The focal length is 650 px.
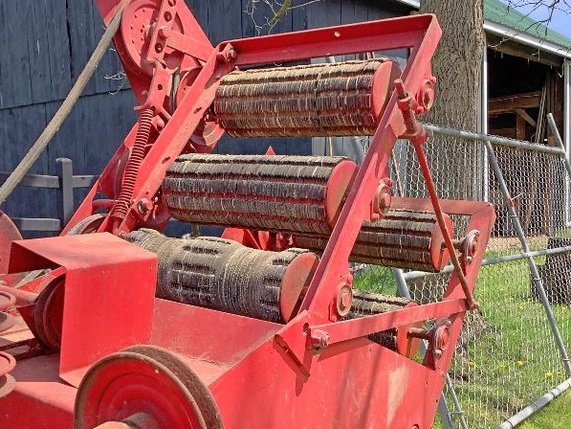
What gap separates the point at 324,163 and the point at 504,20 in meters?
13.1

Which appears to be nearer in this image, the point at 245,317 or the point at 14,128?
the point at 245,317

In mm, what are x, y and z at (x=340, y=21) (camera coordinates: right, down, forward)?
(742, -2586, 8818)

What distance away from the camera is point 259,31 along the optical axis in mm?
8706

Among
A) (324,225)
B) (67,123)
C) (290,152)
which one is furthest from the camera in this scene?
(67,123)

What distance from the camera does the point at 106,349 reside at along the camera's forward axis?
210 centimetres

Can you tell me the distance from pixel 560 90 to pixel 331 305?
52.6 feet

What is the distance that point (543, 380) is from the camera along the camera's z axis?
16.9ft

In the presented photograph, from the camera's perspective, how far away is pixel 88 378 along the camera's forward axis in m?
1.59

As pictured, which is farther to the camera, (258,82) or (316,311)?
(258,82)

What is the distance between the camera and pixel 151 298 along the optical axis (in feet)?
7.16

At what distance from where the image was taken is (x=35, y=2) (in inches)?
501

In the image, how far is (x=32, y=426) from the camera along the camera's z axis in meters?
1.96

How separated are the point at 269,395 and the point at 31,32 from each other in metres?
12.8

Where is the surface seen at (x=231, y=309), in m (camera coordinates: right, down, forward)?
(-0.20, 0.35, 2.34)

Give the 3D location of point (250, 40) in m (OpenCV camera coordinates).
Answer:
(-0.18, -0.85, 3.21)

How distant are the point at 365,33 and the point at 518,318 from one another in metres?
4.63

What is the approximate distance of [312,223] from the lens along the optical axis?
2540mm

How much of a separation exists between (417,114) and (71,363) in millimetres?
1679

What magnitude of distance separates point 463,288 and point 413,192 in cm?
297

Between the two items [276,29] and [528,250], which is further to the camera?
[276,29]

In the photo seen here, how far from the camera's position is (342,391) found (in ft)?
7.34

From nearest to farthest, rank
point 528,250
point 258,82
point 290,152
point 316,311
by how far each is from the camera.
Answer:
point 316,311, point 258,82, point 528,250, point 290,152
